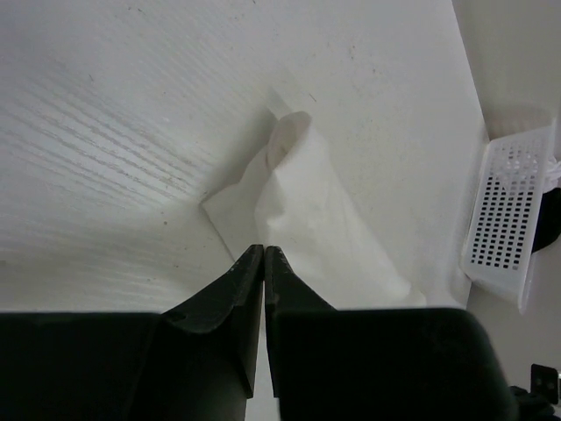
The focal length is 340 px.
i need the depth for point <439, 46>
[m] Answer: 0.423 m
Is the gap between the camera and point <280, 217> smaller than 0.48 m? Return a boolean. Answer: True
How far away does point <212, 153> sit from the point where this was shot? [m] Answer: 0.188 m
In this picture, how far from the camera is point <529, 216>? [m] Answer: 0.581 m
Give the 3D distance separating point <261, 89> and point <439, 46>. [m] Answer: 0.330 m
